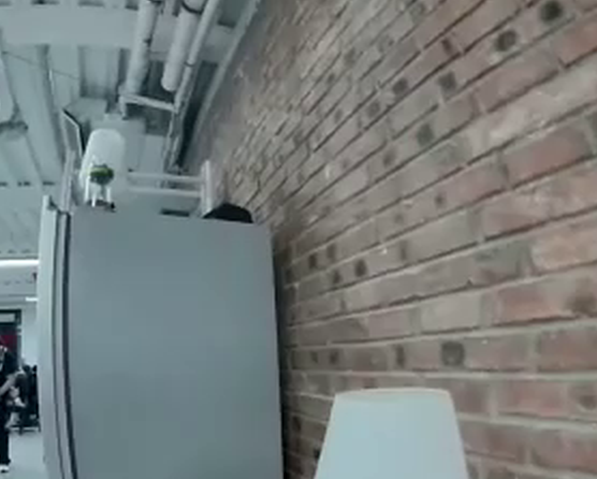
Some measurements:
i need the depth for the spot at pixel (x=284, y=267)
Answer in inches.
About 35.9 in.

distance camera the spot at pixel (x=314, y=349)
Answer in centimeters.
About 74.2 cm.

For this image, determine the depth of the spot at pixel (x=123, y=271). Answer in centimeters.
About 62.8 cm.

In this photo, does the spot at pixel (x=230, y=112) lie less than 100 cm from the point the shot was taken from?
No.

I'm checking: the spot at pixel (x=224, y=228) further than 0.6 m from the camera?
Yes.

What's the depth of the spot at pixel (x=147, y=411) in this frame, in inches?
About 21.6 in.

